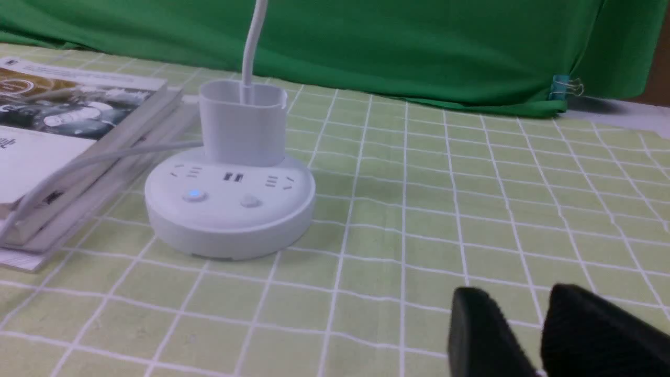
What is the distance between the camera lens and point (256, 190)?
1.180ft

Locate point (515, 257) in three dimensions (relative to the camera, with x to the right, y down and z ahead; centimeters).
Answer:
(14.2, 5.1, 37.6)

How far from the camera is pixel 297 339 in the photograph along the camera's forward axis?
0.955 feet

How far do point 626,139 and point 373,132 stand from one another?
1.044 ft

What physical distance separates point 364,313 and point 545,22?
0.439 m

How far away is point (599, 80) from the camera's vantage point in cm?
61.5

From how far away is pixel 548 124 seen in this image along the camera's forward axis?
1.941 ft

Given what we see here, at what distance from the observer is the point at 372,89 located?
0.611m

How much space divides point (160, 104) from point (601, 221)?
426 mm

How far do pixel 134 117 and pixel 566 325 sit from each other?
0.400 meters

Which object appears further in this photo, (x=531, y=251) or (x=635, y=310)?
(x=531, y=251)

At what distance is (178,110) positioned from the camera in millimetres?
497

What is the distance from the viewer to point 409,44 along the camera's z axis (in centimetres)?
58.3

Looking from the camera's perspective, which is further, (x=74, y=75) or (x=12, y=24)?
(x=12, y=24)

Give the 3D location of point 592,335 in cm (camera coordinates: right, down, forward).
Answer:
(5.6, 3.1, 10.4)

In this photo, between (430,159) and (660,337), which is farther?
(430,159)

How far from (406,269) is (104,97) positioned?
0.315 metres

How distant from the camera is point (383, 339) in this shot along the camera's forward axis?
29.8cm

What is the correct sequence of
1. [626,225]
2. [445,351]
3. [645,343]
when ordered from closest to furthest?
[645,343] → [445,351] → [626,225]

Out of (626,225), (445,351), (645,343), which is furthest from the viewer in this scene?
(626,225)

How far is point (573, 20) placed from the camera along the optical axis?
557 mm

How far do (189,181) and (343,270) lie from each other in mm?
134

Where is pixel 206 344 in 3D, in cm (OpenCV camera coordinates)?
(-7.6, 9.0, 28.2)
